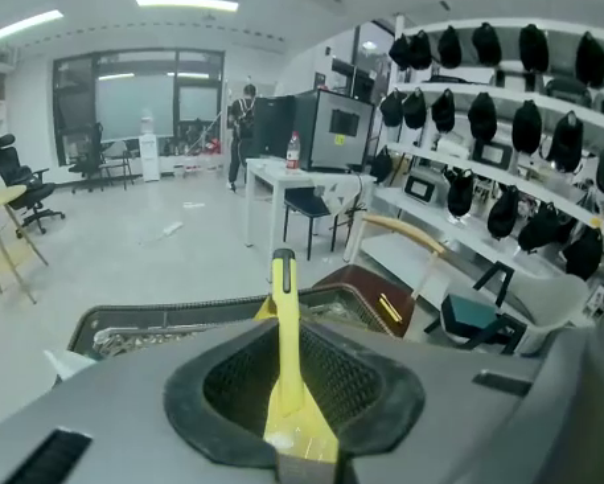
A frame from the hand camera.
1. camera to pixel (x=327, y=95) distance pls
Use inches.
37 inches
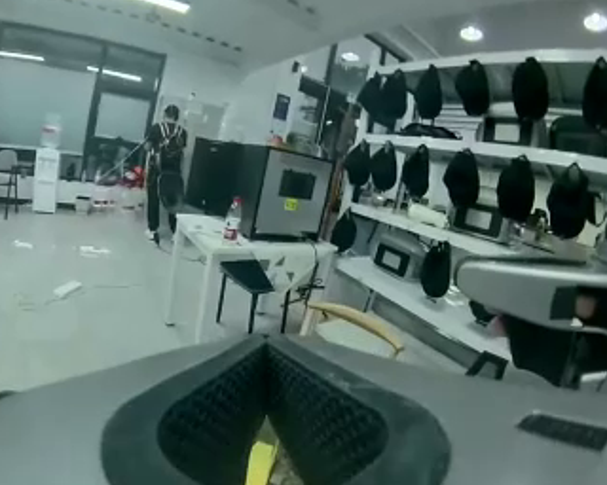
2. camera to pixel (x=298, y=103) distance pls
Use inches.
192 inches
